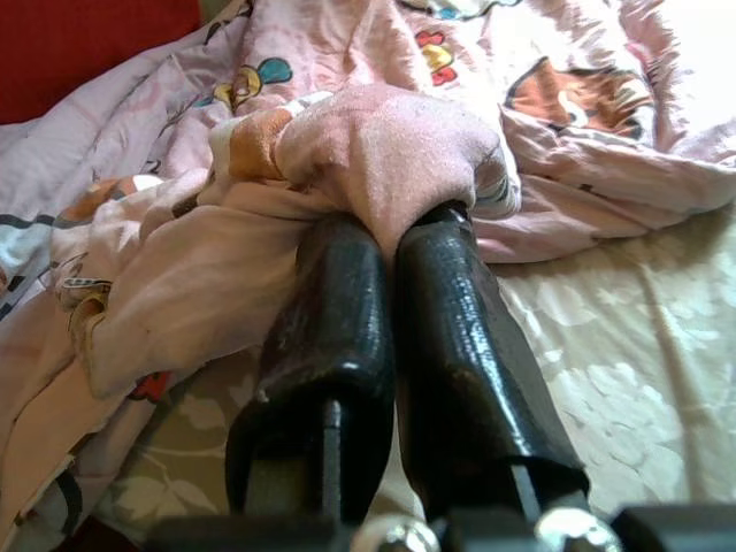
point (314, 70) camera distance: 619 millimetres
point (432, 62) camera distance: 633 millimetres
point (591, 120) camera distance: 555 millimetres
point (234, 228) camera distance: 104 millimetres
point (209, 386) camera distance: 376 millimetres
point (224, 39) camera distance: 653 millimetres
